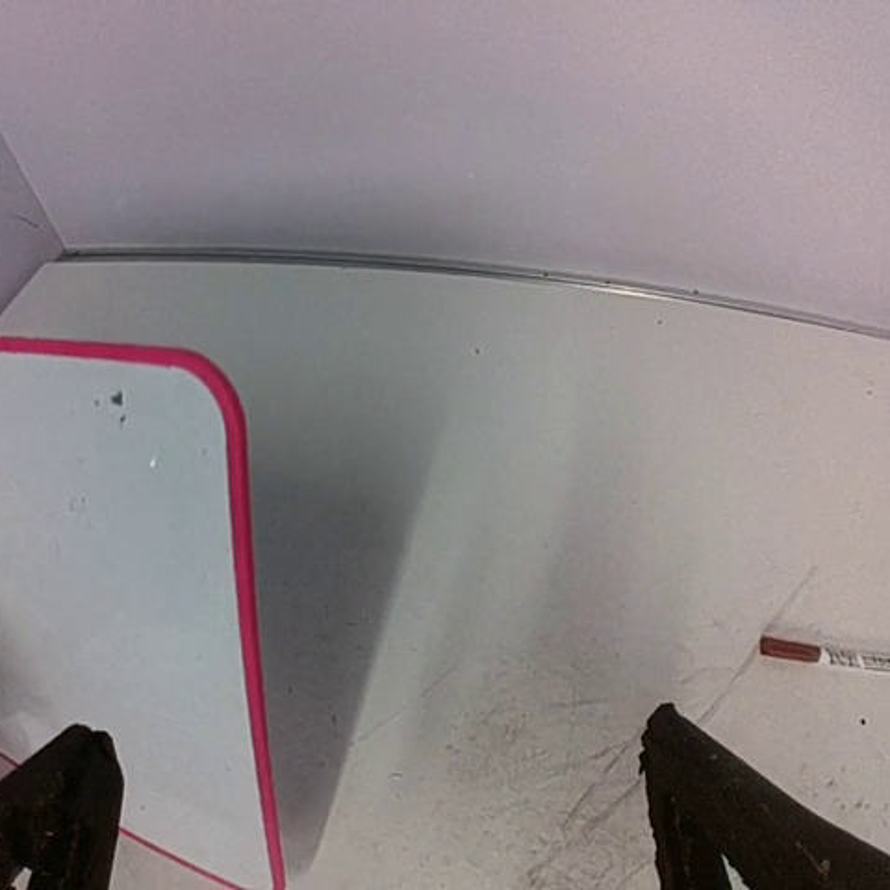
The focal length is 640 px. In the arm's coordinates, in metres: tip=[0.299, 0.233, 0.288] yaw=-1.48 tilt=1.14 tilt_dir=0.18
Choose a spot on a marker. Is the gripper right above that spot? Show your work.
Marker: at (772, 648)
Where the gripper would land: (472, 844)
Offset right in the picture ≈ 0.204 m
Offset up in the picture ≈ 0.094 m
Picture right, in the arm's axes = (cos(yaw), sin(yaw)) = (cos(-1.48), sin(-1.48)) = (0.091, -0.996)
Picture up, in the arm's axes = (-sin(yaw), cos(yaw)) = (0.996, 0.091)
Move = offset right · picture right + offset up · picture up = 0.204 · (0.091, -0.996) + 0.094 · (0.996, 0.091) = (0.112, -0.195) m
Target = tip + move = (0.299, 0.233) + (0.112, -0.195) = (0.411, 0.038) m
Distance to move = √(0.112² + (-0.195)²) = 0.225 m
Lined up (within 0.02 m)? 0.225 ≥ 0.02, so no
